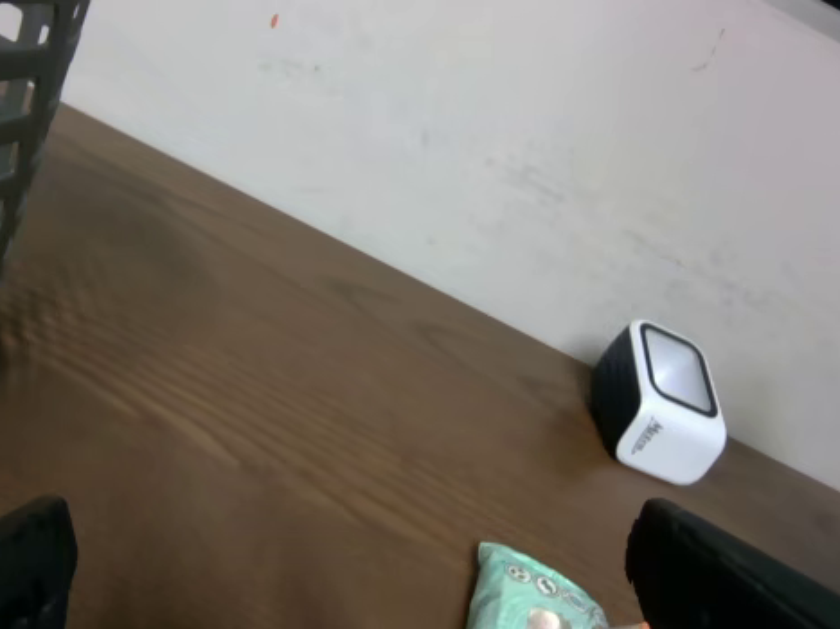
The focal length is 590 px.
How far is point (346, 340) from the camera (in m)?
0.465
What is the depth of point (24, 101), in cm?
18.4
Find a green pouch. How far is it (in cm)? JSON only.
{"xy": [533, 611], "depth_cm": 28.4}
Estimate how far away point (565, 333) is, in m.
0.620
